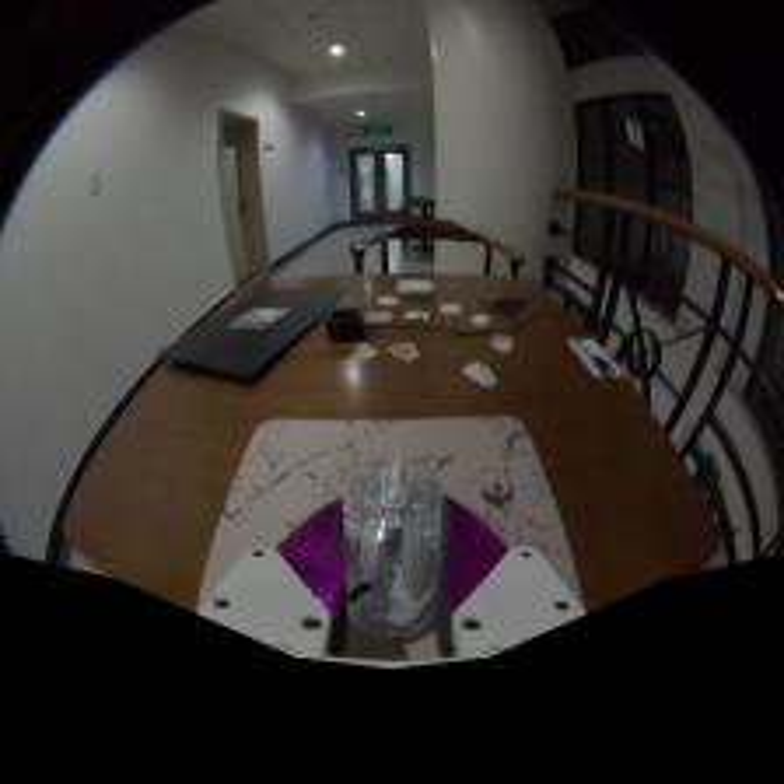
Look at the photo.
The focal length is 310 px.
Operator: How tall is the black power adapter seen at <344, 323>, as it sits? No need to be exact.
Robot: 3cm.
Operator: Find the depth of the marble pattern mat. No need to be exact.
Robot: 24cm.
